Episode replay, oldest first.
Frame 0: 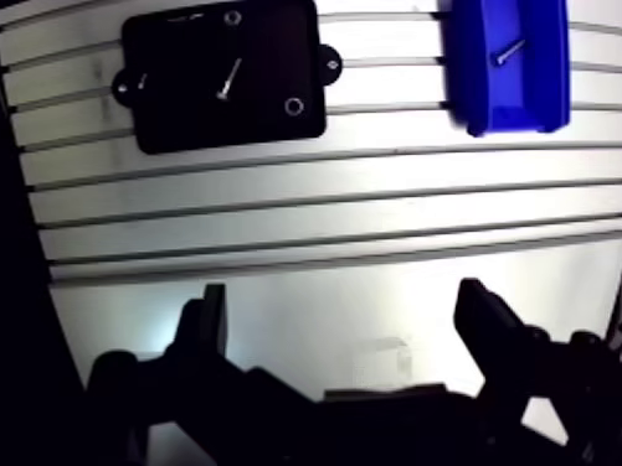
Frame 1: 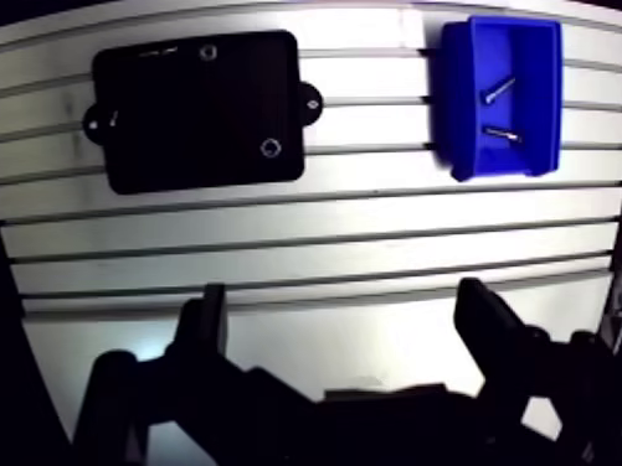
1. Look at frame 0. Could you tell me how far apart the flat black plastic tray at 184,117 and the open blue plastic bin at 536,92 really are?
It's about 15.4in.
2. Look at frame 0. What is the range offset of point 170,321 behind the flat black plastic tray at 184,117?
Estimated 3.8in.
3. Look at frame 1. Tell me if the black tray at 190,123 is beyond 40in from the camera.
No
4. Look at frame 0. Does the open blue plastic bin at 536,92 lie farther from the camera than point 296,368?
No
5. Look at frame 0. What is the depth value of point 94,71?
The camera is 18.0in from point 94,71.
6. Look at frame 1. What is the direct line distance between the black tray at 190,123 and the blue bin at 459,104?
I get 10.5in.
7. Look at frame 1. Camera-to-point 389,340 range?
It's about 22.6in away.
